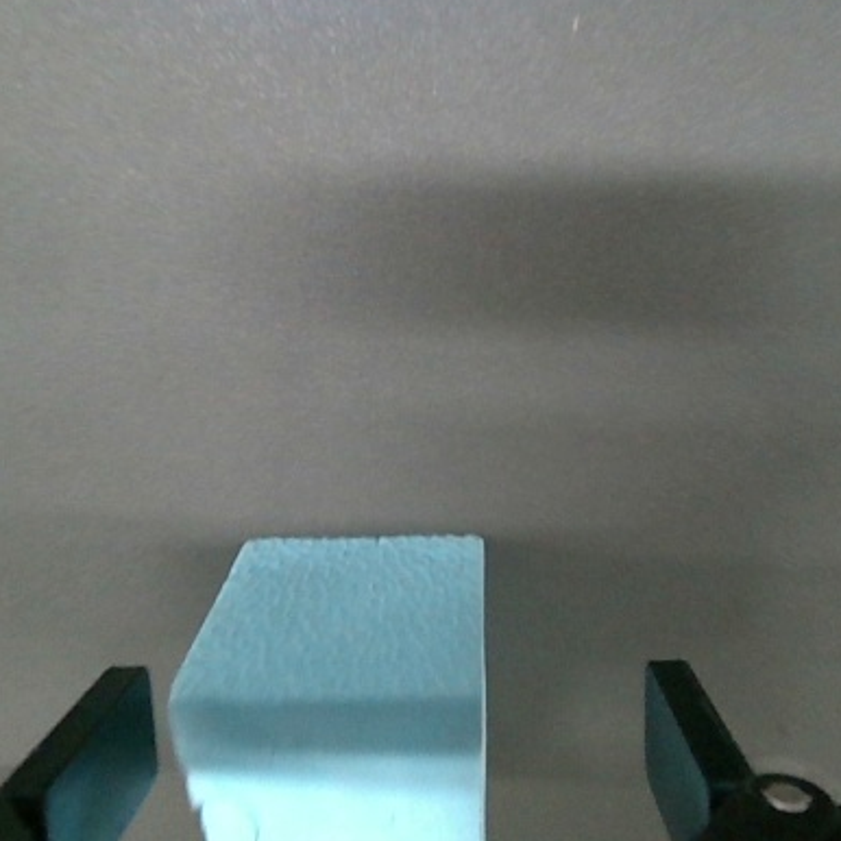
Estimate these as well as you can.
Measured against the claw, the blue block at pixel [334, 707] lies left.
